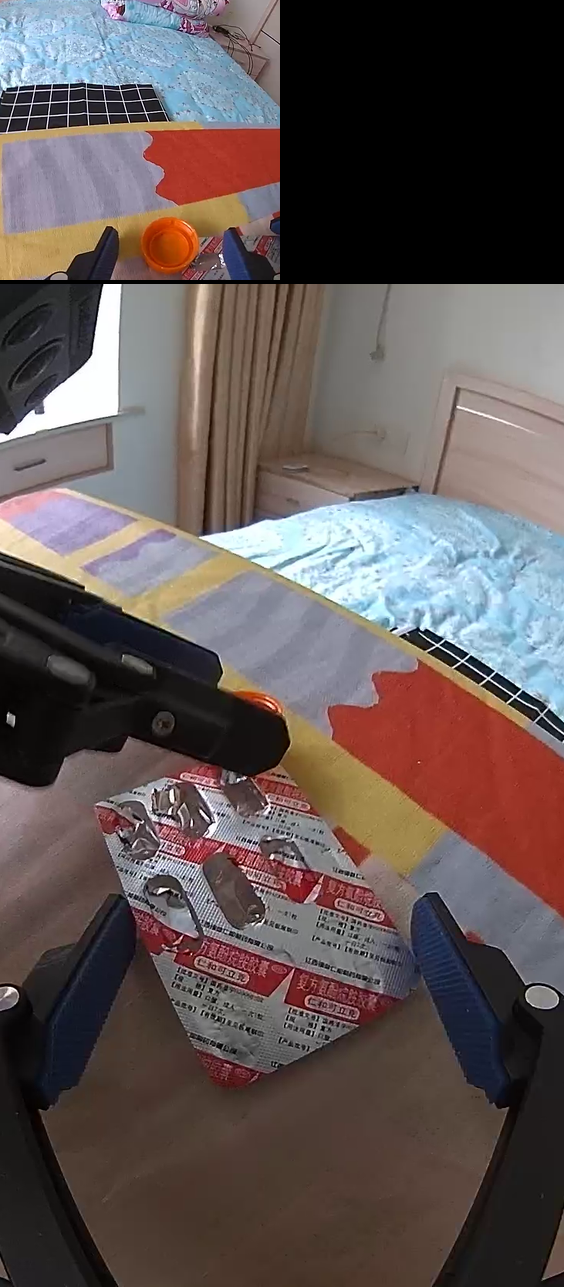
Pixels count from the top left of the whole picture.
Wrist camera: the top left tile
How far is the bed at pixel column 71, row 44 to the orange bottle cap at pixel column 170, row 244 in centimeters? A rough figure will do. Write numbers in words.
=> eighty-seven centimetres
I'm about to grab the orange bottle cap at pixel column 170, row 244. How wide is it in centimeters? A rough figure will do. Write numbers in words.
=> three centimetres
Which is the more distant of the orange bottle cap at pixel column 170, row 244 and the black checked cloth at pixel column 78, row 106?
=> the black checked cloth
